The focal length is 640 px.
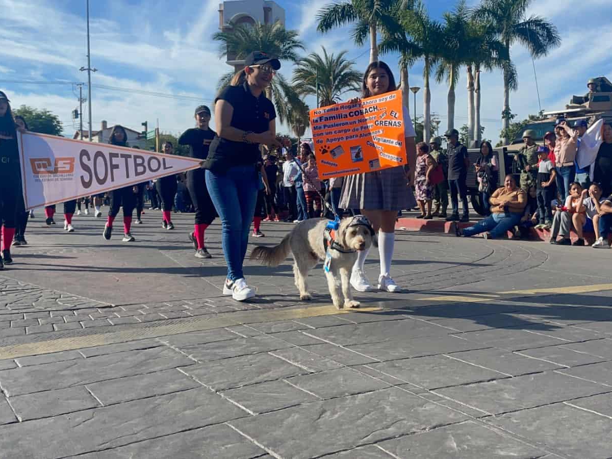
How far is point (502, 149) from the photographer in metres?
15.7

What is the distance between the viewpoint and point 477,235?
13169mm

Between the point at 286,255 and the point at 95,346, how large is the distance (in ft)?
7.59

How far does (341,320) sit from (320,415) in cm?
196

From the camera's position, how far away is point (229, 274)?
579 cm

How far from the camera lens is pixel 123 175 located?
8.62 metres

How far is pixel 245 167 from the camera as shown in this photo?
5.74 meters

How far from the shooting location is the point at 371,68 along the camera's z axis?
6.05 m

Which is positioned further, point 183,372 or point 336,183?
point 336,183

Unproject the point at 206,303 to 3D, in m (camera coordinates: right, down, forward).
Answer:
(-0.85, 0.63, 5.51)

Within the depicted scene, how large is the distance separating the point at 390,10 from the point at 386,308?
109ft

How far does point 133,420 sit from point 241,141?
124 inches

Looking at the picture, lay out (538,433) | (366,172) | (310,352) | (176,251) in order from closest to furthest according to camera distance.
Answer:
(538,433) → (310,352) → (366,172) → (176,251)

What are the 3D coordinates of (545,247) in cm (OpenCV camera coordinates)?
(413, 30, 1096)

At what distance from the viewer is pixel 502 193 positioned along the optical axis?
12.7 meters

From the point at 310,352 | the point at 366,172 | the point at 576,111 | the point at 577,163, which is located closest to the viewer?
the point at 310,352

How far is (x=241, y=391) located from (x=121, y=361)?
913 mm

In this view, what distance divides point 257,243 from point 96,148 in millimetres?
3361

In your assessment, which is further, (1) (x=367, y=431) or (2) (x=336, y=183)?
(2) (x=336, y=183)

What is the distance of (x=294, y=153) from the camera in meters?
17.7

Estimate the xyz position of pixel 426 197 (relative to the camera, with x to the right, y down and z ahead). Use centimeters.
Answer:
(284, -75, 1503)

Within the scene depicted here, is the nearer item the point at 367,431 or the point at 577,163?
the point at 367,431

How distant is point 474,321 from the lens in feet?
15.7
